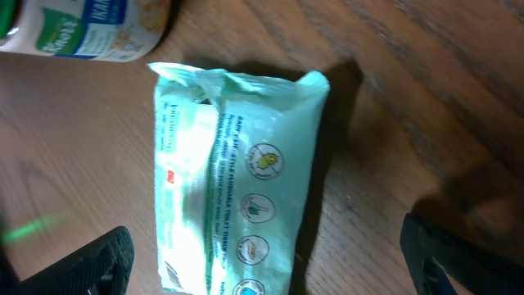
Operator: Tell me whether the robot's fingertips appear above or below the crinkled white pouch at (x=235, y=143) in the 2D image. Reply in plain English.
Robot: The robot's fingertips appear below the crinkled white pouch at (x=235, y=143) in the 2D image.
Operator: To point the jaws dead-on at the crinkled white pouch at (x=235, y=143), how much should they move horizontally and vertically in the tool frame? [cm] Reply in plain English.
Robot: Go 0.8 centimeters left and 3.4 centimeters up.
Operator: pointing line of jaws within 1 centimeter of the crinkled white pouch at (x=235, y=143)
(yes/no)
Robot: No.
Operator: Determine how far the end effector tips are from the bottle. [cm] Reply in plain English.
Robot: That's about 10.5 centimeters.
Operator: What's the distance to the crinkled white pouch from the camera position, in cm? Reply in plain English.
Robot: Roughly 9.1 centimeters from the viewpoint.
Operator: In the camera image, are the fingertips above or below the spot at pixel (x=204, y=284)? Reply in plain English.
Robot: The fingertips appear above the spot at pixel (x=204, y=284) in the camera image.
